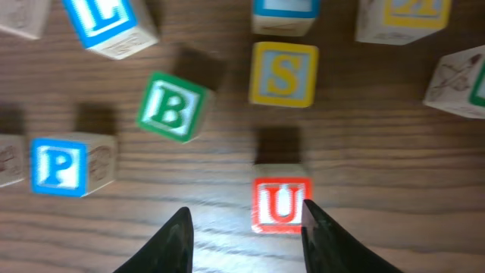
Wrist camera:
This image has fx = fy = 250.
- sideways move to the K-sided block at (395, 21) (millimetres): right 73
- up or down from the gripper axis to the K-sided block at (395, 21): up
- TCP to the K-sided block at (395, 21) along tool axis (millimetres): 57
